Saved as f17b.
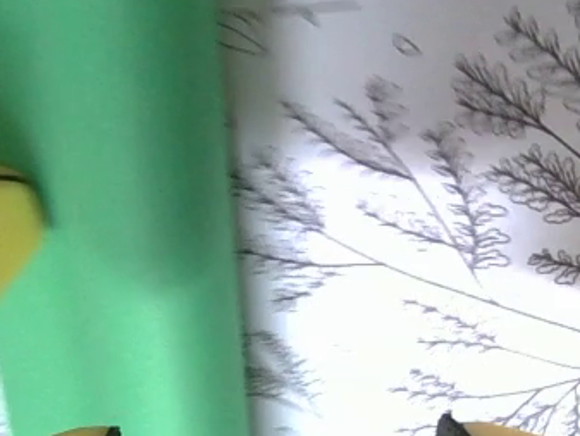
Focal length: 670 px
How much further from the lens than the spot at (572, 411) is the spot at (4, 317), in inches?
2.1
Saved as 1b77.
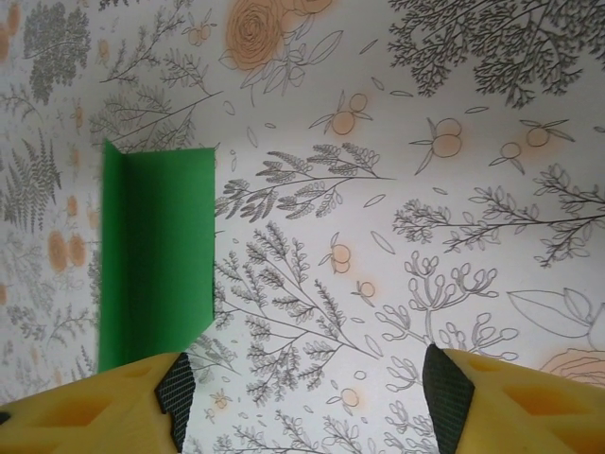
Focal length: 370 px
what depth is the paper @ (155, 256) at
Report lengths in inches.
9.9
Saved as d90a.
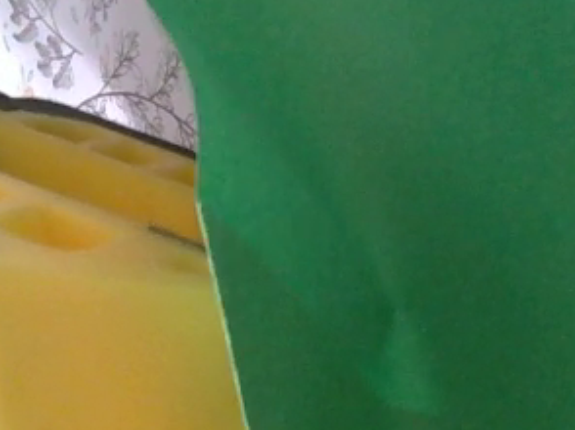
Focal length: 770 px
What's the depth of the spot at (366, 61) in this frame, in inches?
3.7
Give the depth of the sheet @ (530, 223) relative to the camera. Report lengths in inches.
3.3
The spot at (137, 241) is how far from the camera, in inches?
3.2
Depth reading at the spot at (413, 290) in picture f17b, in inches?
4.9
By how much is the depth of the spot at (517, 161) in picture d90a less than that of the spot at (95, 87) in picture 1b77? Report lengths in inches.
8.0
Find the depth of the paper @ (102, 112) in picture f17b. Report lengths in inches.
4.6
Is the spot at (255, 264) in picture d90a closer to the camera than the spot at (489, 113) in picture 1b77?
Yep.
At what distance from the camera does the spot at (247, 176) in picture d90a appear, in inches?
3.3
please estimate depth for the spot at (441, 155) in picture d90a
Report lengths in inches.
3.5
